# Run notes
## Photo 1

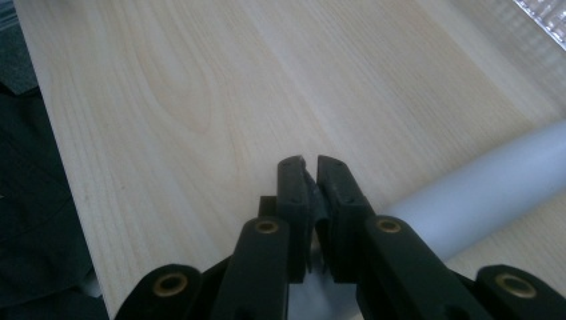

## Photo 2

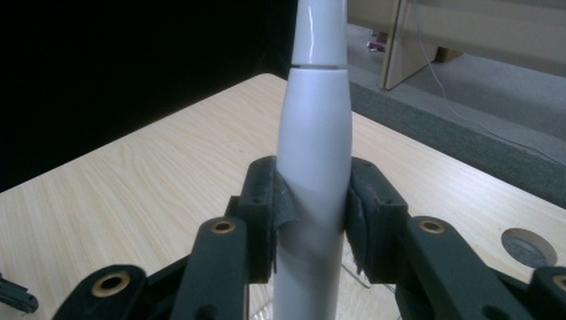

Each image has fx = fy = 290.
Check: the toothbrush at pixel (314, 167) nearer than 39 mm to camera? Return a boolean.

false

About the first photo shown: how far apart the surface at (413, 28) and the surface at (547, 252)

Approximately 117 mm.

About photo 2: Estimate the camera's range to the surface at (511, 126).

I'd estimate 1465 mm.

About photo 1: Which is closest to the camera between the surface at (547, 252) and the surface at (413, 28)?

Going with the surface at (547, 252).

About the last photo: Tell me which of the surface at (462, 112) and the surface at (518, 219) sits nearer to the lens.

The nearer one is the surface at (518, 219).

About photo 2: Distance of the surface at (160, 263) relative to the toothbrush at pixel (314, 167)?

Around 307 mm.

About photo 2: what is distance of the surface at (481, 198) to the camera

Its depth is about 369 mm.

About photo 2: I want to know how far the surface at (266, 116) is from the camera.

It's 528 mm away.

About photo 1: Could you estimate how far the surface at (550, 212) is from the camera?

118 mm.

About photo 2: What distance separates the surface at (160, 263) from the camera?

Close to 328 mm.

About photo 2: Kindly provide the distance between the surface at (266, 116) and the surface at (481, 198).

~349 mm

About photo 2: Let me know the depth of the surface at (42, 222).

About 382 mm.

